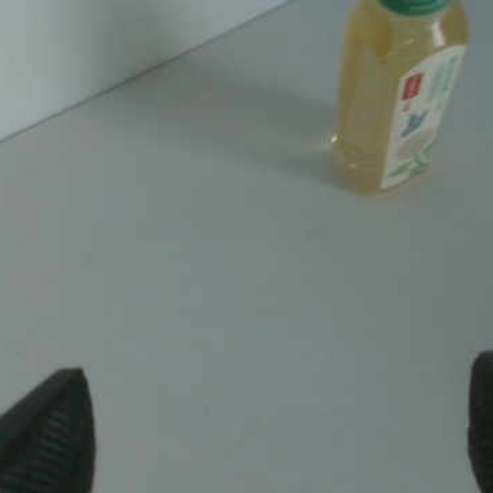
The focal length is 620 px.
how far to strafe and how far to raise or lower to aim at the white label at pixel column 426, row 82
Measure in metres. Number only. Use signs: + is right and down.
0.087, -0.032
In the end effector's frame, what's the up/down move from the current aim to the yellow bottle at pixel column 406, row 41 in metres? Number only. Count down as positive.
-0.055
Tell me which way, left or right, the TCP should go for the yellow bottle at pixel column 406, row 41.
right
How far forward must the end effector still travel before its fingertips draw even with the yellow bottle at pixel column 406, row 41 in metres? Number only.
0.251
